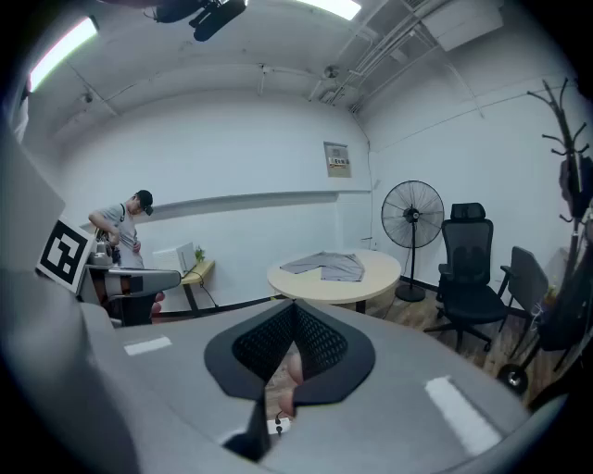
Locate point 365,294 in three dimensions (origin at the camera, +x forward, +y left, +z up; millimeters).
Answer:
(573, -316, -299)

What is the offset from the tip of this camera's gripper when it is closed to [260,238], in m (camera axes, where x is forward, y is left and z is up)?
(1.592, 0.442, -0.048)

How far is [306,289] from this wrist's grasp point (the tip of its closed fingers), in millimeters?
675

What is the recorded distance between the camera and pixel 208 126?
129.8cm

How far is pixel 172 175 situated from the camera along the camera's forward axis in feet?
3.98

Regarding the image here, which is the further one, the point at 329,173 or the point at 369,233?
the point at 369,233

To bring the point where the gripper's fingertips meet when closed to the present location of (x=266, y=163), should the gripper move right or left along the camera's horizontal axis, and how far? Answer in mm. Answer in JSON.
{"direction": "left", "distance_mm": 360}

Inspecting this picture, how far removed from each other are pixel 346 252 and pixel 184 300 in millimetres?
1997

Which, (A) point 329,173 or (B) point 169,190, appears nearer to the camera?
(B) point 169,190

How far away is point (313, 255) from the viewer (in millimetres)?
1275

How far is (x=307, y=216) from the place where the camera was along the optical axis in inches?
75.10

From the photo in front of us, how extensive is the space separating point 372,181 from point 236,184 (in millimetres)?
2071

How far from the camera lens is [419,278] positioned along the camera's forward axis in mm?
1518

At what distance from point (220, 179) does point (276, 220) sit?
826 mm

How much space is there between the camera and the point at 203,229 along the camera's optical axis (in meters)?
1.46

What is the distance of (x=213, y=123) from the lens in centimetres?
131.3

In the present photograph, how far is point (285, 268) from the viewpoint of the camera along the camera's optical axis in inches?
41.12

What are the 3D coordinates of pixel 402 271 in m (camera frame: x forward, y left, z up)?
(1.770, -1.595, -0.629)

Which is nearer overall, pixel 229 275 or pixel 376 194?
pixel 229 275

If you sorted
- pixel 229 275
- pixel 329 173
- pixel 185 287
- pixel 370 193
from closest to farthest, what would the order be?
pixel 185 287
pixel 229 275
pixel 329 173
pixel 370 193

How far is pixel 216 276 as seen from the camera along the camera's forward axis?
5.018ft

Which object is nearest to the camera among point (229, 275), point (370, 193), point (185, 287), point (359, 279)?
point (359, 279)

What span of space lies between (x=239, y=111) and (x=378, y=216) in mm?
2567

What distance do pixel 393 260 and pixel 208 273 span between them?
191.2 cm

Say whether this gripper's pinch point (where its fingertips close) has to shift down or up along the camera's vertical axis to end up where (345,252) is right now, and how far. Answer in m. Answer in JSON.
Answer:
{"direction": "down", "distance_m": 0.156}

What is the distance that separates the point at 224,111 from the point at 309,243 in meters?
2.11

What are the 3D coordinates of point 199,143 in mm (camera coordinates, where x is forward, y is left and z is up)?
(1285, 1144, 1027)
